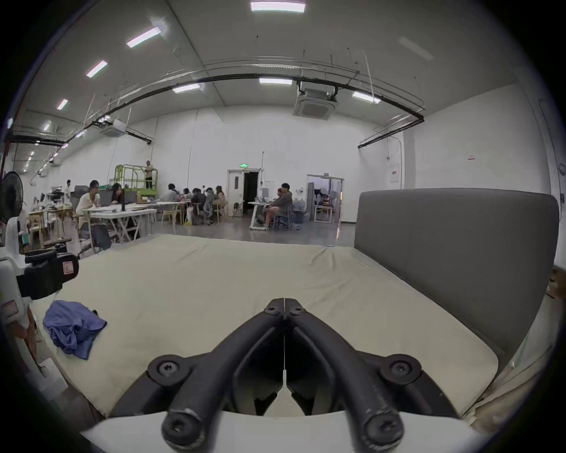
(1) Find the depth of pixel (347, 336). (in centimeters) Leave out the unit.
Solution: 40.5
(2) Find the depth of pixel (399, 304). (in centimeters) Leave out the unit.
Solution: 53.5
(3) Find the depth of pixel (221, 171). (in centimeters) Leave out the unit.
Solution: 671.2
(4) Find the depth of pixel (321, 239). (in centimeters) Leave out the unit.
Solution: 405.7
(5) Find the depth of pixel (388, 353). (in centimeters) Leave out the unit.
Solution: 31.2
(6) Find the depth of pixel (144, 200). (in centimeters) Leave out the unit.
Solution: 224.4
